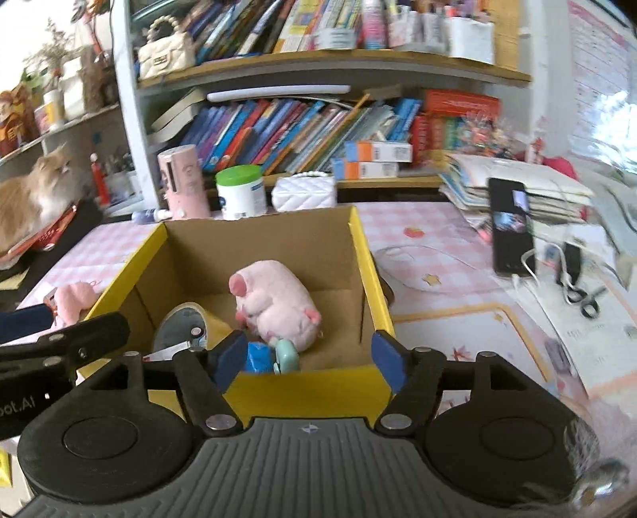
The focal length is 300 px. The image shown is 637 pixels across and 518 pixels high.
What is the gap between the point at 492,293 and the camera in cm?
36.5

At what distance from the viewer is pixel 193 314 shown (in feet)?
0.923

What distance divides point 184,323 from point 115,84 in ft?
2.381

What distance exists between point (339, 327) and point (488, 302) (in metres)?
0.212

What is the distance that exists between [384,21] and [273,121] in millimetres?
354

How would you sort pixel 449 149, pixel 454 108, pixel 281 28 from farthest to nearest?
pixel 449 149
pixel 454 108
pixel 281 28

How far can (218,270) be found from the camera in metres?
0.380

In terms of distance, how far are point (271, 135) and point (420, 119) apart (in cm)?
36.1

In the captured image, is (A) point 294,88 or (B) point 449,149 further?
(B) point 449,149

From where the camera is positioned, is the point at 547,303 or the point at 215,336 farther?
the point at 547,303

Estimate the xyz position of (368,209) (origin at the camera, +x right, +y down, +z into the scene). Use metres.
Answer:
(0.125, -0.116, 0.607)

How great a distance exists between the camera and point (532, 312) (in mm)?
322

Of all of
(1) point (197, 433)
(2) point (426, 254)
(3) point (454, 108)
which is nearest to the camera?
(1) point (197, 433)

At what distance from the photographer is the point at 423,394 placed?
66 millimetres

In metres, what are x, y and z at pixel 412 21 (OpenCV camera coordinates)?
(0.208, -0.484, 0.417)

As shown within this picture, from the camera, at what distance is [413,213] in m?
0.584

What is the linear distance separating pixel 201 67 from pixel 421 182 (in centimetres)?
55.9

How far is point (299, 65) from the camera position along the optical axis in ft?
1.861

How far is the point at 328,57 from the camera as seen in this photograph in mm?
504

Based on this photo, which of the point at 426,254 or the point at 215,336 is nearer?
the point at 215,336

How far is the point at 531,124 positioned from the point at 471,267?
1.494 feet

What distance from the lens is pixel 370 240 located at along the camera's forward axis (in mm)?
504

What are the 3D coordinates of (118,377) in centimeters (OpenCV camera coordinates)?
(-5.7, 3.4, 7.2)
